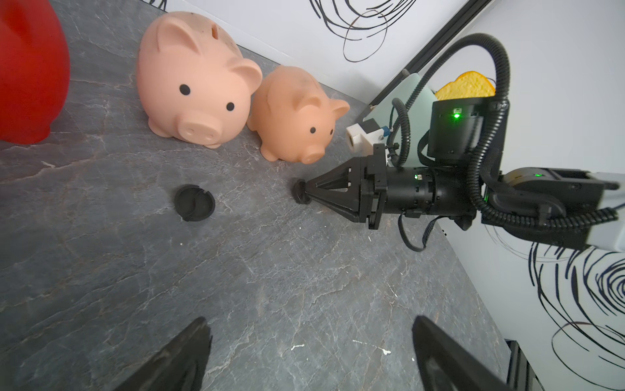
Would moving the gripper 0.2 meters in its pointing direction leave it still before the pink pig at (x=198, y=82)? no
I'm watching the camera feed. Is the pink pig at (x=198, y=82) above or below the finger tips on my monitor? The pink pig at (x=198, y=82) appears above the finger tips in the image.
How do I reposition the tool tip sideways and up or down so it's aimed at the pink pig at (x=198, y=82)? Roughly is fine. 0.09 meters left and 0.09 meters up to line up with the pink pig at (x=198, y=82).
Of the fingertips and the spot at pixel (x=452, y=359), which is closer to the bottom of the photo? The spot at pixel (x=452, y=359) is closer to the bottom edge than the fingertips.
